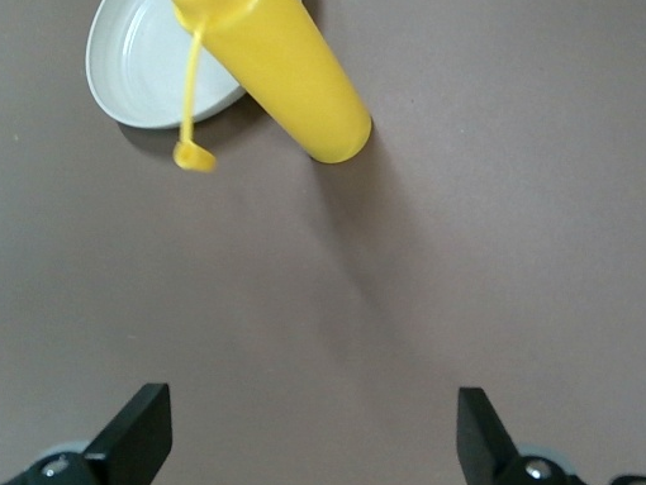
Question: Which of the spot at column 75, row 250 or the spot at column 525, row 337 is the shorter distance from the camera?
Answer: the spot at column 525, row 337

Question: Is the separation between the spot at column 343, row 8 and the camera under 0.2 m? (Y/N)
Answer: N

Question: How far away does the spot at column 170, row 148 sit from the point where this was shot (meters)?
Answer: around 0.376 m

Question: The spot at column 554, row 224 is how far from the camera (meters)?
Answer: around 0.248 m

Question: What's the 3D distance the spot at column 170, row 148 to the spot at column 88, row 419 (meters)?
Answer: around 0.200 m

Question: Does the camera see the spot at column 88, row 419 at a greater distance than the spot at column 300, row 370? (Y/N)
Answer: Y

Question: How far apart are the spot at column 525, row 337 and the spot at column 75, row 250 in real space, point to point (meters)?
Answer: around 0.334 m

